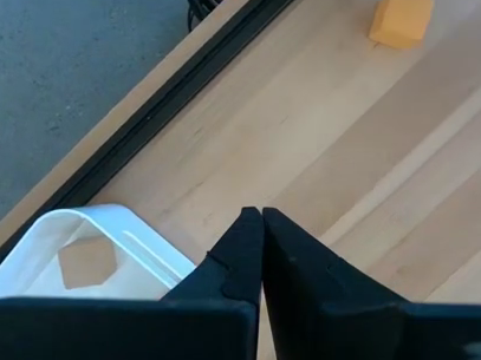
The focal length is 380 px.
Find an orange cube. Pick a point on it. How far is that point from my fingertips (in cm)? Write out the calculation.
Where the fingertips would meet: at (261, 227), depth ≈ 11.0 cm
Orange cube: at (401, 17), depth ≈ 26.4 cm
Forward = object depth − fingertip depth = 26.4 − 11.0 = 15.4 cm
Right of the fingertips ≈ 11.2 cm
Down from the fingertips ≈ -11.9 cm
Total distance = √(forward² + right² + down²) = √(15.4² + 11.2² + (-11.9)²) = 22.5 cm
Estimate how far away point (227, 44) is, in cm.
28.3
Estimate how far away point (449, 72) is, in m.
0.293
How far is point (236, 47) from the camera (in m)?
0.286
